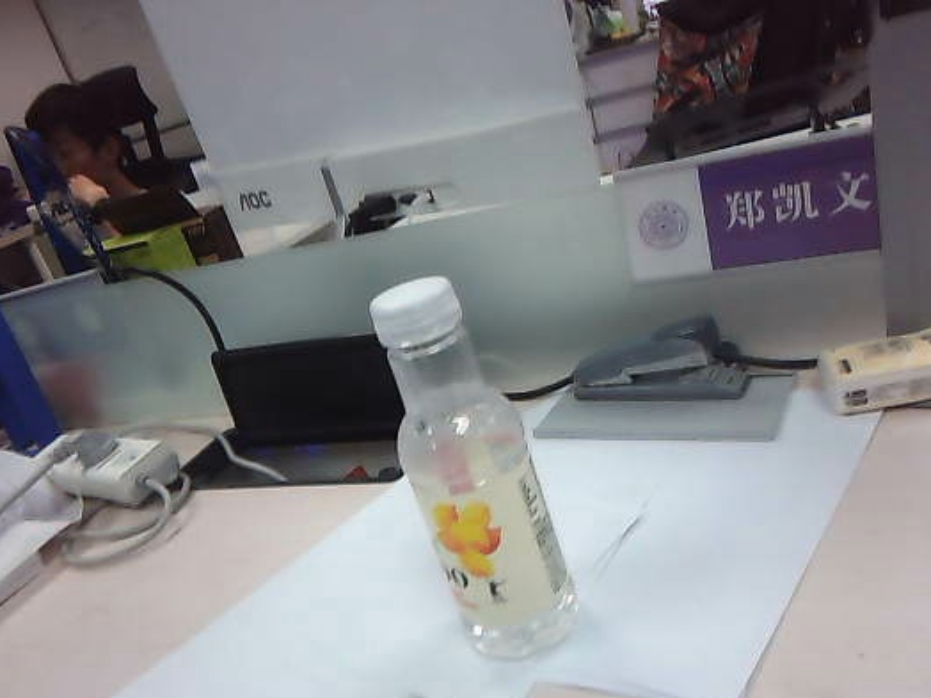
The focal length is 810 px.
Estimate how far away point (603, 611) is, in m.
0.442
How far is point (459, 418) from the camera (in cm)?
37.9
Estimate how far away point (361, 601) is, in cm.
51.4
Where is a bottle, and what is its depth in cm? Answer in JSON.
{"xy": [464, 457], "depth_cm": 37.8}
